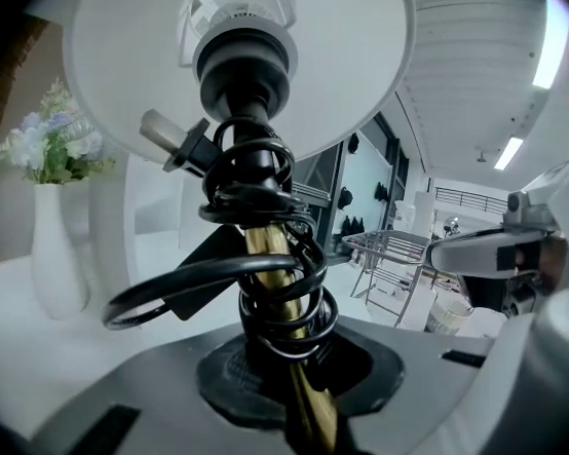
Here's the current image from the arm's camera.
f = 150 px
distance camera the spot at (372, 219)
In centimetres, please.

Looks like 220.9 cm.

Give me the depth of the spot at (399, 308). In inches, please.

62.6 in.

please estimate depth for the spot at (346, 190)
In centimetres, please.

I'd estimate 158.7 cm.

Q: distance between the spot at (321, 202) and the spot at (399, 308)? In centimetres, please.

174.7 cm or so.

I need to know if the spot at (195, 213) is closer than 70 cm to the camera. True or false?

true

